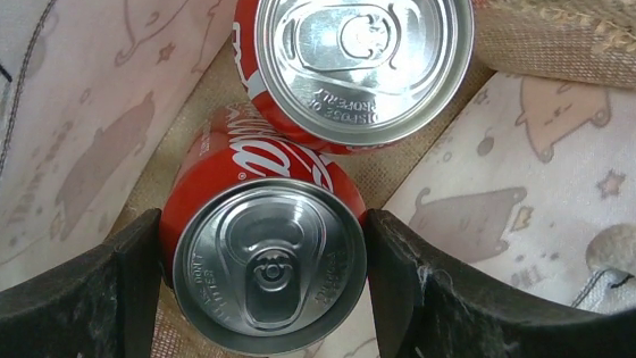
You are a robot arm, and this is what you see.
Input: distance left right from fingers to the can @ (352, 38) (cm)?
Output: right: 2.2 cm
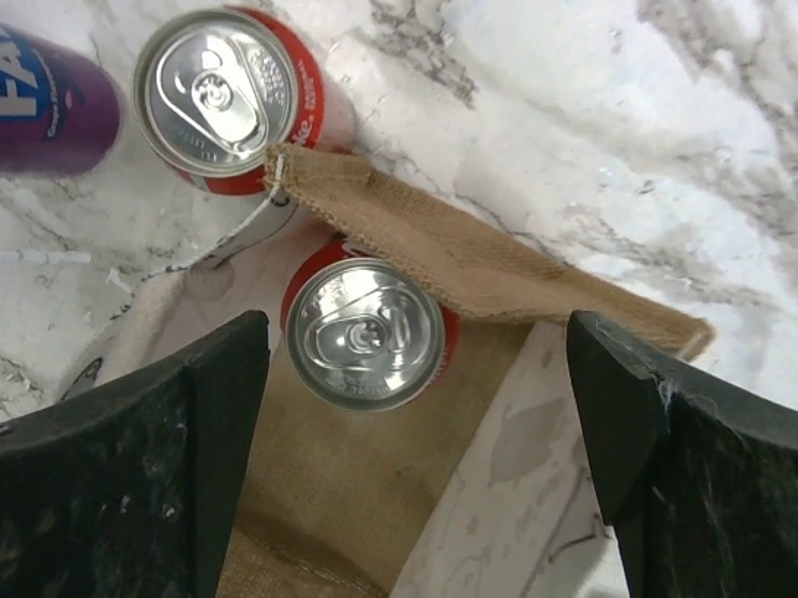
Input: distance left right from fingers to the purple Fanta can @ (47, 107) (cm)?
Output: left: 15.4 cm
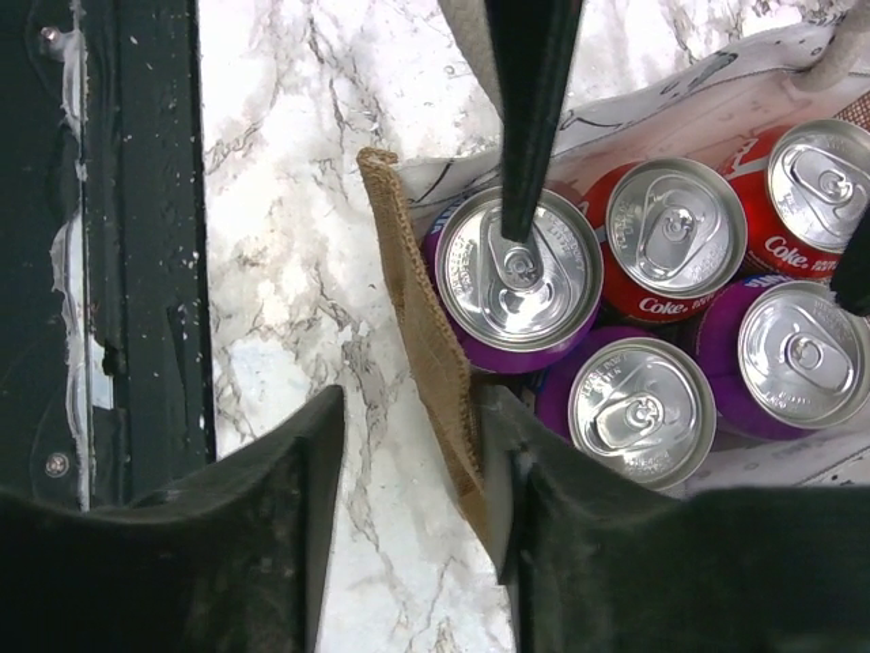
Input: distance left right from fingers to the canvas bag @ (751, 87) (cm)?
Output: right: 13.4 cm
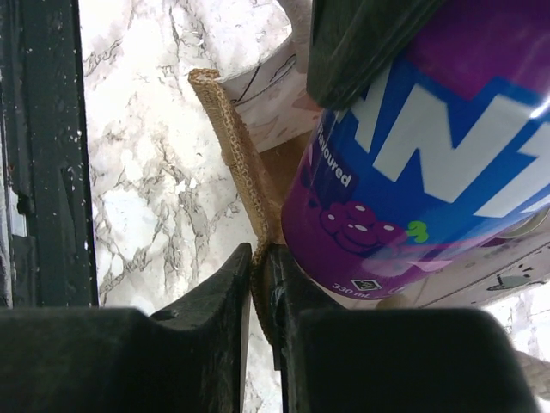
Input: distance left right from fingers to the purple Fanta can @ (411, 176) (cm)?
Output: right: 3.6 cm
